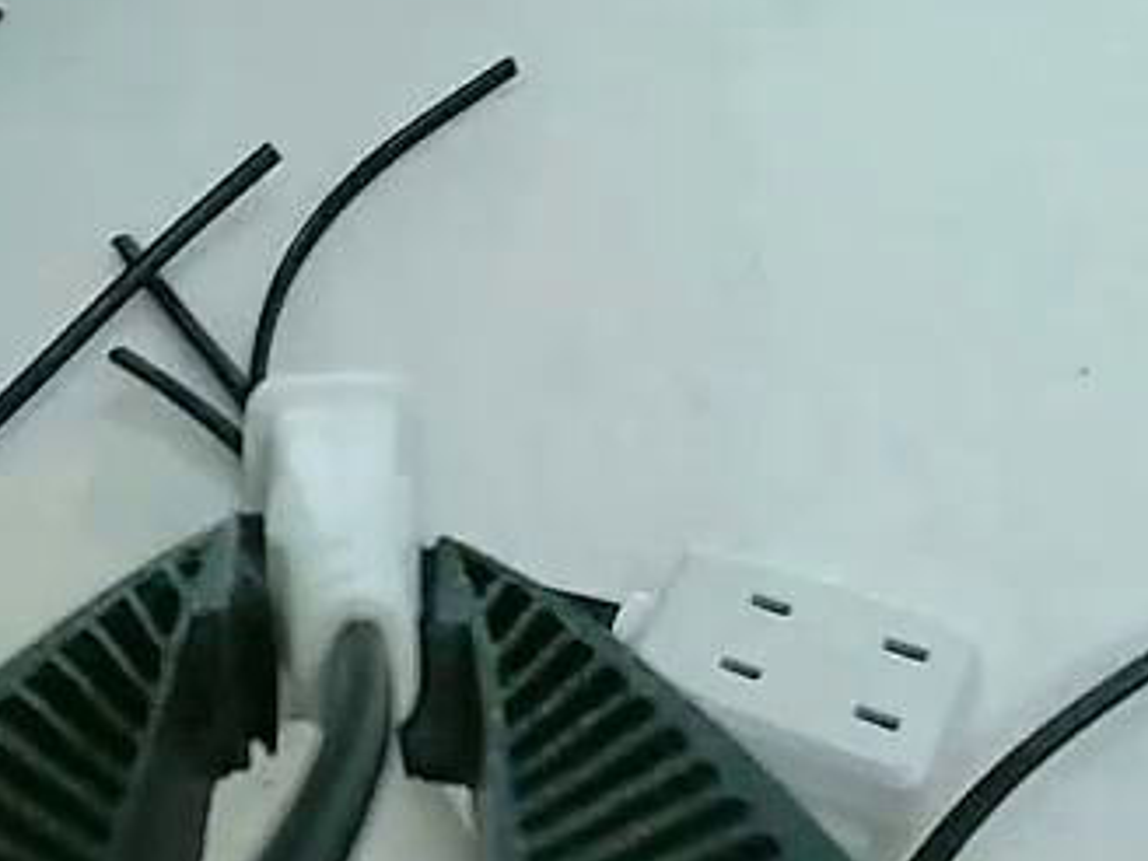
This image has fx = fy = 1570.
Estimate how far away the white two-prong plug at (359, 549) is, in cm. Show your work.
Physical size ≈ 1.3 cm
Edges: (269, 555), (422, 545)
Size in pixels = √((422 - 269)² + (555 - 545)²) = 153 px
Depth = focal length × physical size / size in pixels = 1570 × 1.3 / 153 = 13.3 cm
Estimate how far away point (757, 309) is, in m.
0.31
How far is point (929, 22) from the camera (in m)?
0.34
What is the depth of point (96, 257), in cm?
36.3
